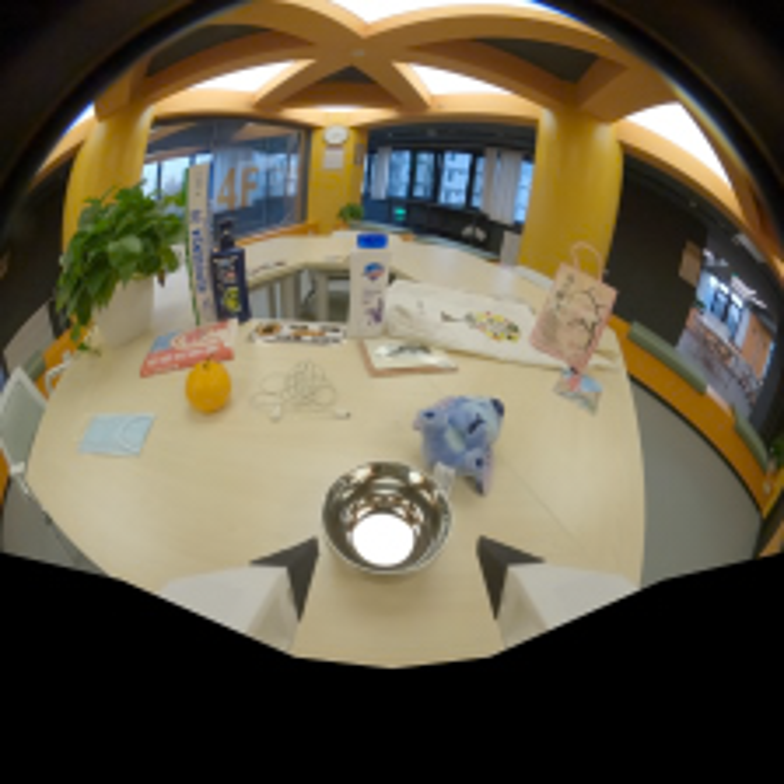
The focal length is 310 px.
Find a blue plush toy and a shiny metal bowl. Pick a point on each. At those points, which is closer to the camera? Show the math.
Blue plush toy: at (460, 435), depth ≈ 32.5 cm
Shiny metal bowl: at (386, 516), depth ≈ 26.6 cm
Depths: 26.6 < 32.5
Answer: shiny metal bowl
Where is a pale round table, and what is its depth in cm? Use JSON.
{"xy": [159, 498], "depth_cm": 26.6}
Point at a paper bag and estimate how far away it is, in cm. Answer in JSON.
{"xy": [572, 320], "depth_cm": 57.8}
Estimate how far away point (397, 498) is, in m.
0.273
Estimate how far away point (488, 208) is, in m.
3.983
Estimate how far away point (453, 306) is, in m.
0.763
